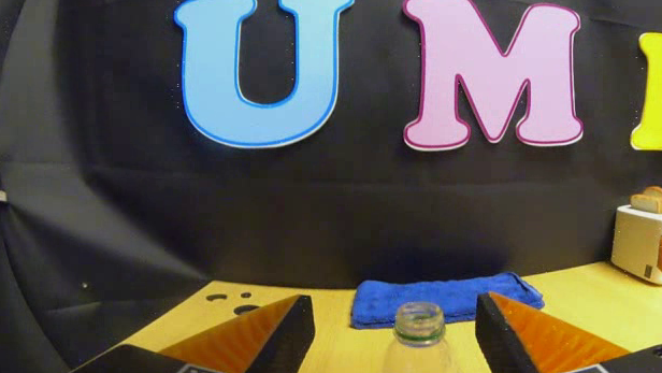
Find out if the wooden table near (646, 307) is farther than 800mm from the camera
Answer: nope
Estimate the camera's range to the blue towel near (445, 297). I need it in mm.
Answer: 573
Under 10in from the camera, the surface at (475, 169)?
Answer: nope
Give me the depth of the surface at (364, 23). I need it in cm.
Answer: 51.7
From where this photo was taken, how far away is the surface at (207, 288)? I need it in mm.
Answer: 696
